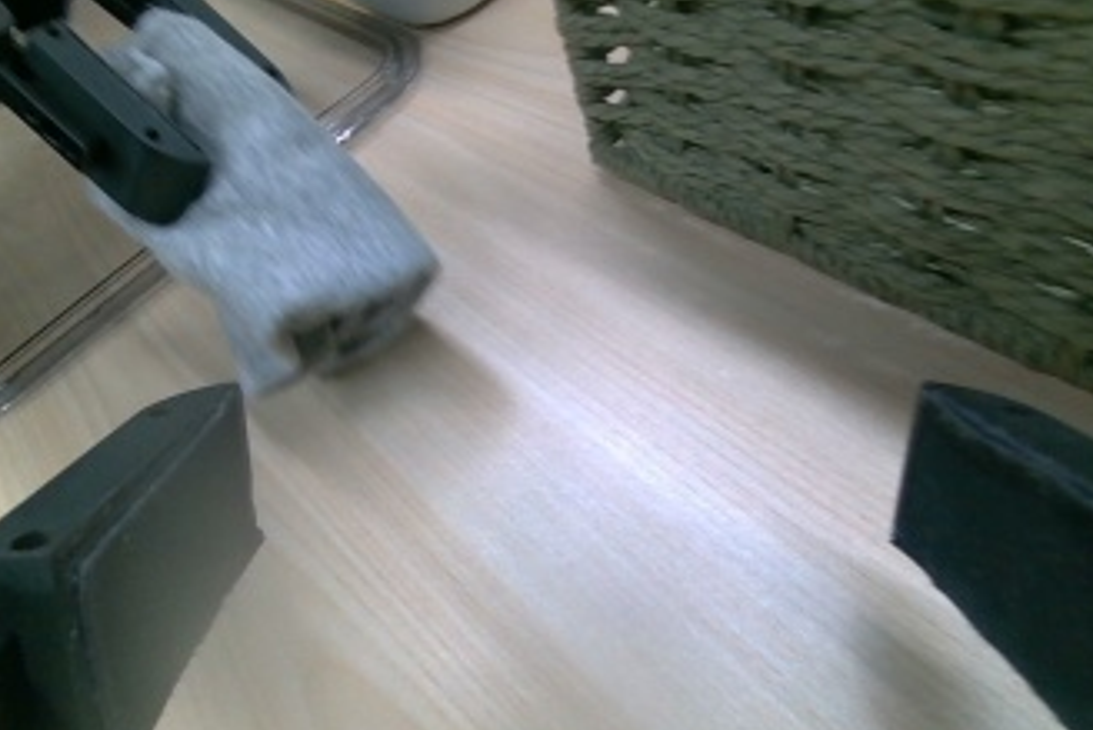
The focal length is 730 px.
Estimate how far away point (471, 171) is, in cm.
21.1
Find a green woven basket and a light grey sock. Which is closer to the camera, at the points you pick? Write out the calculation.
Green woven basket: pixel (938, 125), depth ≈ 11.1 cm
Light grey sock: pixel (294, 245), depth ≈ 14.5 cm
Depths: 11.1 < 14.5
Answer: green woven basket
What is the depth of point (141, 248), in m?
0.24
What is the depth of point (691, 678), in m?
0.12
